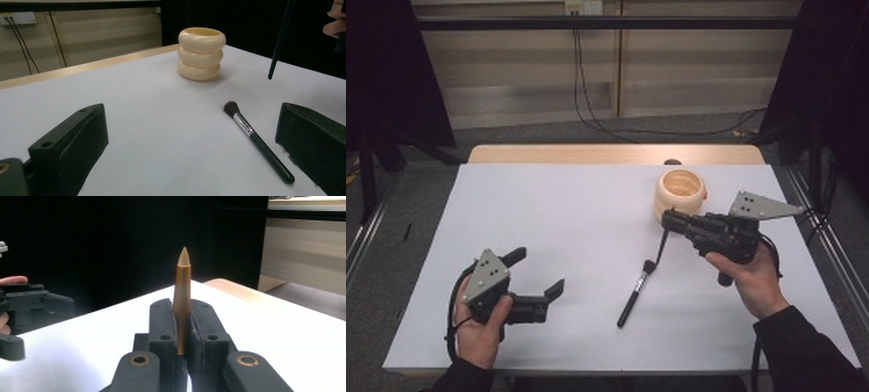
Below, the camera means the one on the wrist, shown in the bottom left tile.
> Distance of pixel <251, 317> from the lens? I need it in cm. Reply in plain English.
Seen from the camera, pixel <251, 317> lies at a depth of 48.5 cm.
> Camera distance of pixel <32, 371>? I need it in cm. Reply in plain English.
Pixel <32, 371> has a depth from the camera of 38.6 cm.
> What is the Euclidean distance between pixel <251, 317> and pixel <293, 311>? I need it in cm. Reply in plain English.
Between pixel <251, 317> and pixel <293, 311>, the distance is 10.9 cm.
